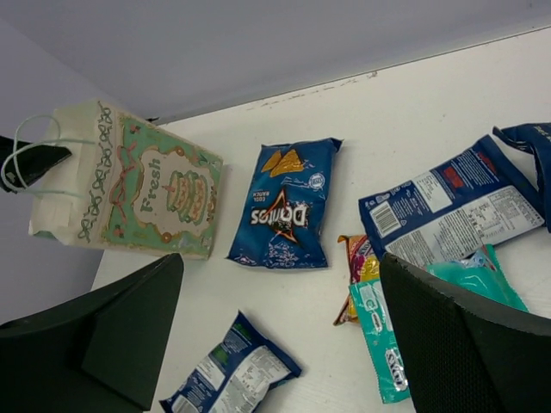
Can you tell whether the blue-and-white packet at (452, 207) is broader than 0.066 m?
yes
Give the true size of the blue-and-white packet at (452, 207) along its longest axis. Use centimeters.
~19.1 cm
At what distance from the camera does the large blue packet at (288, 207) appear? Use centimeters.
~52.0 cm
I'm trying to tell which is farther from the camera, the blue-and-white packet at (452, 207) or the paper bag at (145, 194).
the paper bag
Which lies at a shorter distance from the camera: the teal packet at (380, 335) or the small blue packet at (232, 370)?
the teal packet
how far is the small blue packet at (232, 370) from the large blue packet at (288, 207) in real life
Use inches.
~9.6 in
